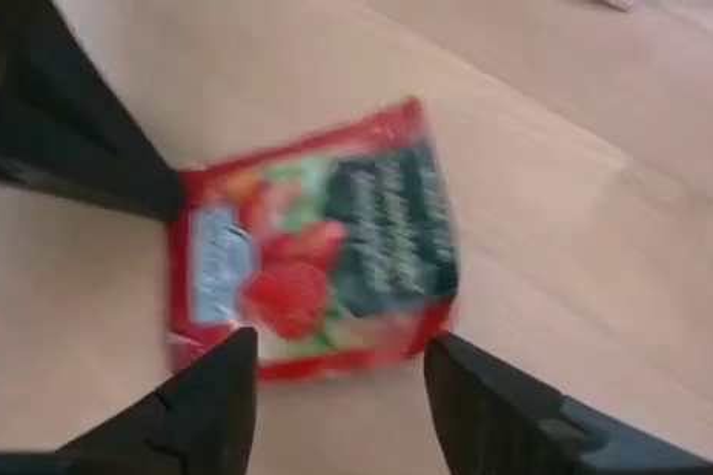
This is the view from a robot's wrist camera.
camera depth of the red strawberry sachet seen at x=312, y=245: 13.4 cm
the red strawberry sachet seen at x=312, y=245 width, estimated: 7.7 cm
